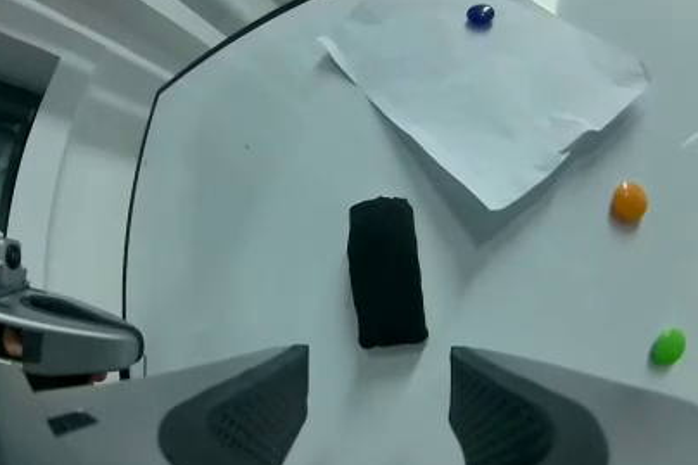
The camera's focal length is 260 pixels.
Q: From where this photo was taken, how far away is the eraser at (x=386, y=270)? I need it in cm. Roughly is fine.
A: Estimated at 19 centimeters.
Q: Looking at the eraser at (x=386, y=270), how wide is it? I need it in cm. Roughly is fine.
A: roughly 5 centimeters
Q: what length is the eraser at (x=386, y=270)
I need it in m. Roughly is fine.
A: Roughly 0.11 meters.
